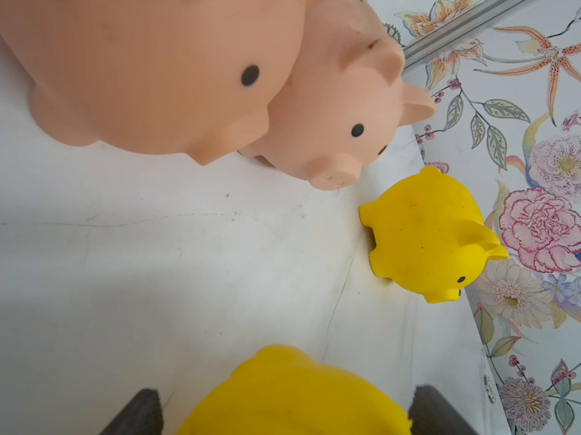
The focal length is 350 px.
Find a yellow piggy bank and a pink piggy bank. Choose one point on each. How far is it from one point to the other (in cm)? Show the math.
Yellow piggy bank: at (436, 245), depth ≈ 30.2 cm
Pink piggy bank: at (338, 110), depth ≈ 18.2 cm
Offset in the image plane ≈ 12.7 cm
Depth offset = 30.2 - 18.2 = 12.0 cm
Straight-line distance = sqrt(offset in the image plane^2 + depth offset^2) = sqrt(12.7^2 + 12.0^2) = 17.5 cm
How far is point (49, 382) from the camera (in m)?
0.111
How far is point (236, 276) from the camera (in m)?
0.192
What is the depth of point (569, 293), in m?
0.641
